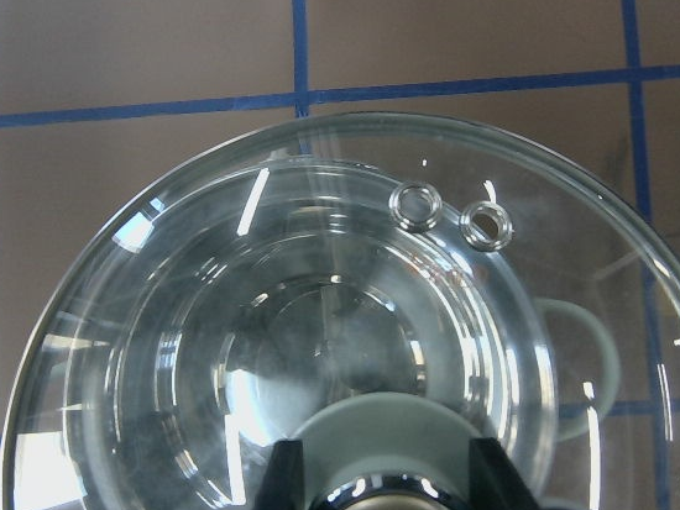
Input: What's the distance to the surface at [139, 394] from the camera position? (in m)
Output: approx. 0.236 meters
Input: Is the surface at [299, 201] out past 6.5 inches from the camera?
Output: yes
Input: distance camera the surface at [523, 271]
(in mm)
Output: approx. 235 millimeters
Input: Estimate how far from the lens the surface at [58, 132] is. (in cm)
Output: approx. 42.7 centimeters
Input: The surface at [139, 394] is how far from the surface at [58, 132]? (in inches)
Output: approx. 10.8 inches
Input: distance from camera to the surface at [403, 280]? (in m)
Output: approx. 0.264 meters
